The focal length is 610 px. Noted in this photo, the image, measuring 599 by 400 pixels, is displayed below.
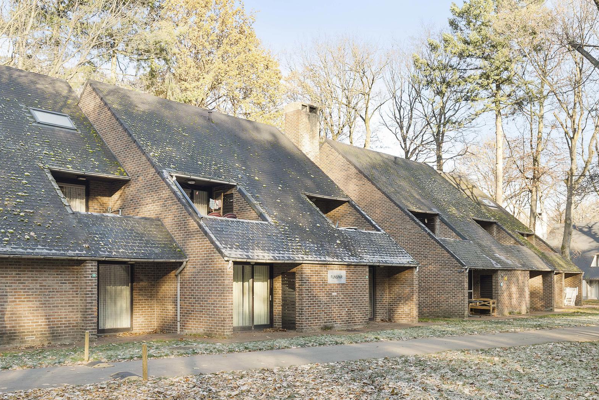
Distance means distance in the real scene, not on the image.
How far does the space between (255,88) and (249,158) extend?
14653 mm

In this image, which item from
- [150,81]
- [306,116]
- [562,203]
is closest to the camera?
[306,116]

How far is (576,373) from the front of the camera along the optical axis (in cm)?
1156

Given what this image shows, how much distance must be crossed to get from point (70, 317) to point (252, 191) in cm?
723

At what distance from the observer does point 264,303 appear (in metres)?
19.5

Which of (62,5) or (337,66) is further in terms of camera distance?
(337,66)

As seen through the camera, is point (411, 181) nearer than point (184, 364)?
No

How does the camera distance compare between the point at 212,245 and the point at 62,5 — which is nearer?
the point at 212,245

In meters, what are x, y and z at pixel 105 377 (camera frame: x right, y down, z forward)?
(-3.22, 2.95, 10.13)

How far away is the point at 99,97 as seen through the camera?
21.5m

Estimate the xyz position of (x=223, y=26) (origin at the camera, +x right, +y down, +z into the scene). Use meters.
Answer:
(-4.50, -10.29, 36.55)

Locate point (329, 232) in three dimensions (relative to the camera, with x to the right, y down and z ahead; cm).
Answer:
(101, 111, 2077)

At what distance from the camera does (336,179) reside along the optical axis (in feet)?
93.9

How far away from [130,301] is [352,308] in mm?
7072

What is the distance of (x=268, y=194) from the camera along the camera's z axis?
20858 millimetres

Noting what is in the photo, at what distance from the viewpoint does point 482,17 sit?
124 ft

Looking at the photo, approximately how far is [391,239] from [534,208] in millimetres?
21966

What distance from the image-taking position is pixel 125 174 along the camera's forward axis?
19.6m

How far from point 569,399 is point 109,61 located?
98.8 feet

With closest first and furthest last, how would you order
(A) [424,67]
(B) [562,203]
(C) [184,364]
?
(C) [184,364]
(A) [424,67]
(B) [562,203]

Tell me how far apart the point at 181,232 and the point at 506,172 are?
38.3 meters

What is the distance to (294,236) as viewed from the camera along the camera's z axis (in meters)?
19.1

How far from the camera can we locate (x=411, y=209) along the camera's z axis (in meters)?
26.5
